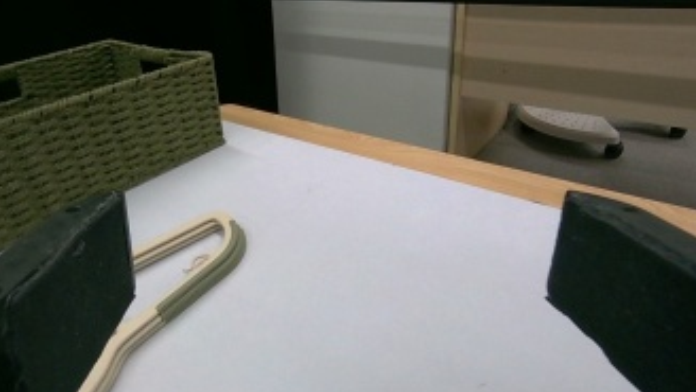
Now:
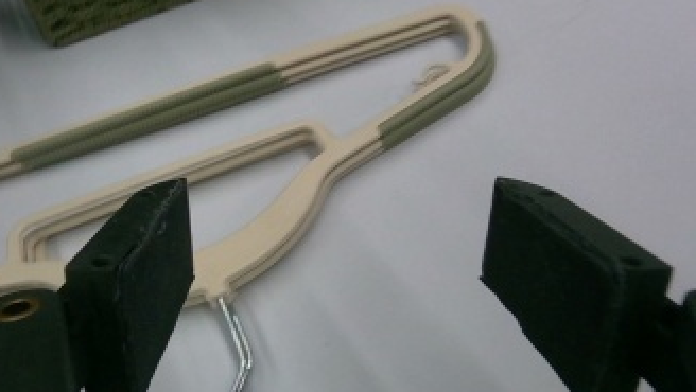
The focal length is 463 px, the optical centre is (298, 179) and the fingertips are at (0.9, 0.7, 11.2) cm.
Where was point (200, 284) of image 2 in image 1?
out of view
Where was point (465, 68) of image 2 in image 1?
[219, 254]
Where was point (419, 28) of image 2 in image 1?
[193, 231]
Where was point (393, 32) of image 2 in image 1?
[174, 237]
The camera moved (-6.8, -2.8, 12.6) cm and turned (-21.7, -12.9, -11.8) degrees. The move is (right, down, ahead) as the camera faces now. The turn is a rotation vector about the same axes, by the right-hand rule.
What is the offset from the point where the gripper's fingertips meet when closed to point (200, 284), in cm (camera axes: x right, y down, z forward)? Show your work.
Same point in image 1: out of view, so can't triangulate
Depth by eye ~ 18.7 cm
Right of the camera = (x - centre x) * depth / focal length = (200 - 298) * 18.7 / 463 = -4.0 cm
Down from the camera = (y - centre y) * depth / focal length = (284 - 179) * 18.7 / 463 = 4.2 cm
Offset = (right, down, depth) - fingertips = (-4.0, 4.2, 18.7) - (0.9, 0.7, 11.2) = (-4.9, 3.5, 7.5) cm
Between the fingers? no
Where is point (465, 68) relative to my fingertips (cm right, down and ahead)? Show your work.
Same point in image 1: (219, 254)
Lens distortion: small
Without the rotation = (219, 254) rotated by (21.7, 12.9, 11.8) degrees = (329, 70)
Parallax in x = 329 - 465 = -136 px
Pixels from centre = 329 - 298 = 31 px
Depth = (focal length * move right - pixels from centre * move ahead) / parallax = (463 * (-6.8) - 31 * 12.6) / (-136) = (-3148.4 - 390.6) / (-136) = -3539 / (-136) = 26.0 cm
Right of the camera = (x - centre x) * depth / focal length = (465 - 298) * 26.0 / 463 = 9.4 cm
Down from the camera = (y - centre y) * depth / focal length = (68 - 179) * 26.0 / 463 = -6.2 cm
Offset = (right, down, depth) - fingertips = (9.4, -6.2, 26.0) - (0.9, 0.7, 11.2) = (8.5, -6.9, 14.8) cm
Between the fingers? no
